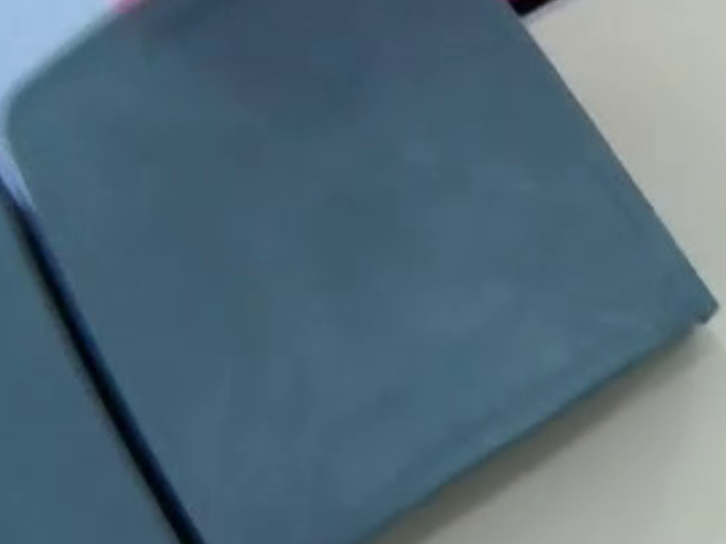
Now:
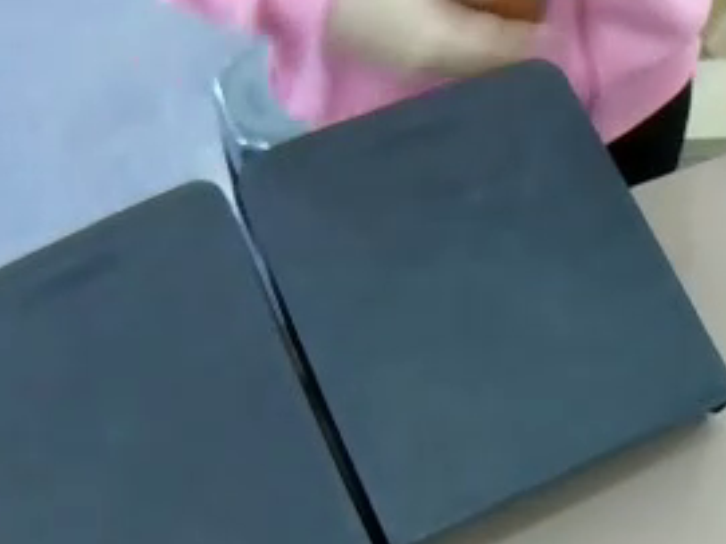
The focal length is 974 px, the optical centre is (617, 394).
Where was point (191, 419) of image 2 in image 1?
out of view
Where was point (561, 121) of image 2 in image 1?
out of view
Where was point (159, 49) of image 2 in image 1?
out of view
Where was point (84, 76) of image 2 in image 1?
out of view
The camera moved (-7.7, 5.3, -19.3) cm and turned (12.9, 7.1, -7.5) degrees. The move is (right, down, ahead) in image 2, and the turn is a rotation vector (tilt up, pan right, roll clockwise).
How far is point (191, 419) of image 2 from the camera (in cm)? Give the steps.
Same point in image 1: out of view, so can't triangulate
Depth ~ 49.0 cm
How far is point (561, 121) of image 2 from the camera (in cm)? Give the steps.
Same point in image 1: out of view, so can't triangulate
Depth ~ 58.2 cm
